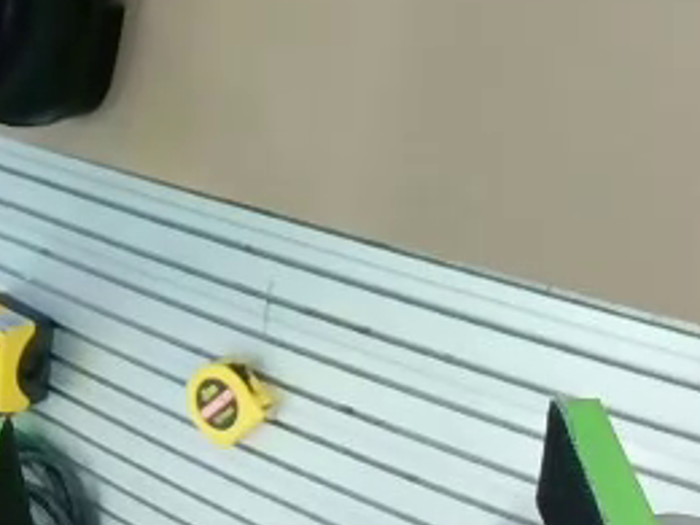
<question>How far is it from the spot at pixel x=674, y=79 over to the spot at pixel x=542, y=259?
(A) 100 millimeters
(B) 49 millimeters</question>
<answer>A</answer>
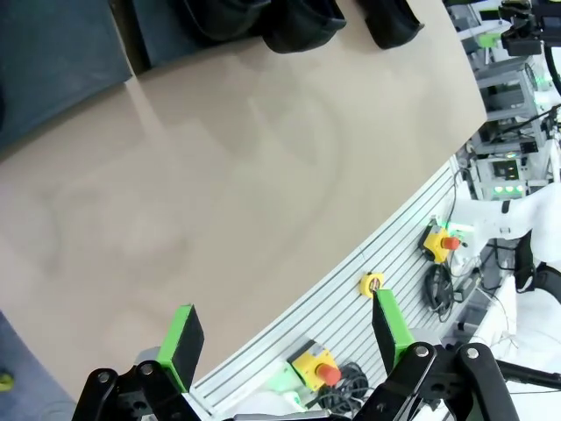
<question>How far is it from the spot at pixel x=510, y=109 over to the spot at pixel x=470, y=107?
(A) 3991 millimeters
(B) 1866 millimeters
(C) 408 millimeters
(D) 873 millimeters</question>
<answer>B</answer>
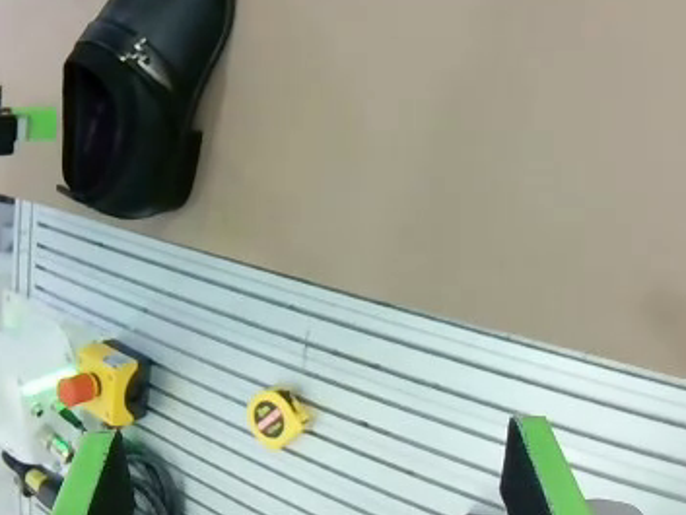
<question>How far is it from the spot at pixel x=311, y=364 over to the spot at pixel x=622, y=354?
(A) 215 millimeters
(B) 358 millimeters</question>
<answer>B</answer>
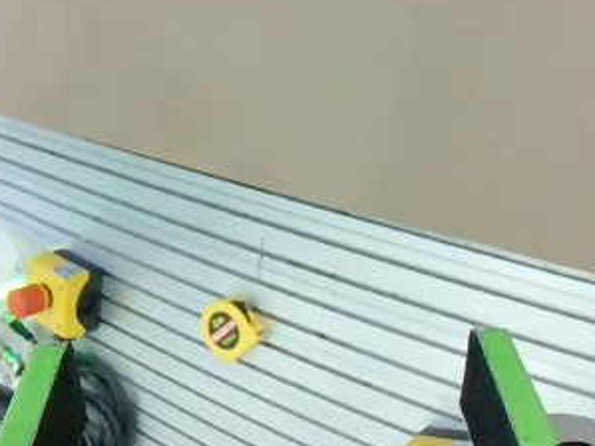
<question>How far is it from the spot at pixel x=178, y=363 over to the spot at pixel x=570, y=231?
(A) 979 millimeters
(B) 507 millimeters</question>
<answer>B</answer>
